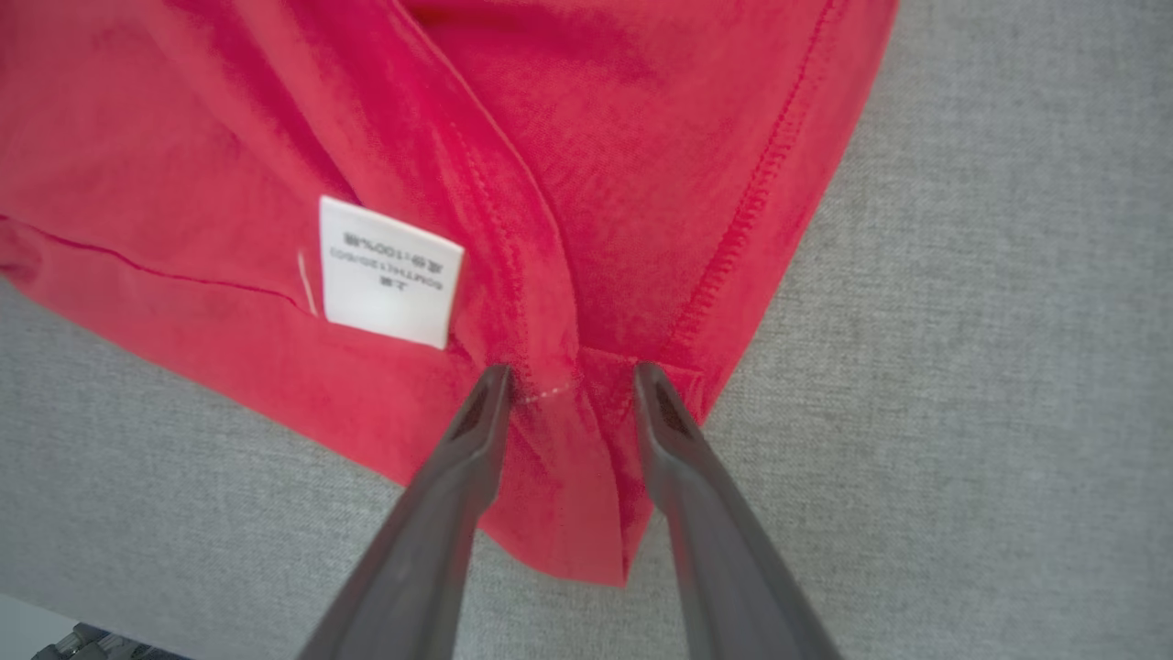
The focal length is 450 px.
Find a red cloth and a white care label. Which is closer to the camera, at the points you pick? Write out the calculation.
Red cloth: at (600, 136), depth ≈ 11.2 cm
White care label: at (389, 262), depth ≈ 9.1 cm
Depths: 9.1 < 11.2
Closer: white care label
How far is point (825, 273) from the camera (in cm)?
10.4
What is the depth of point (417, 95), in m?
0.107
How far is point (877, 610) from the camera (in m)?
0.105
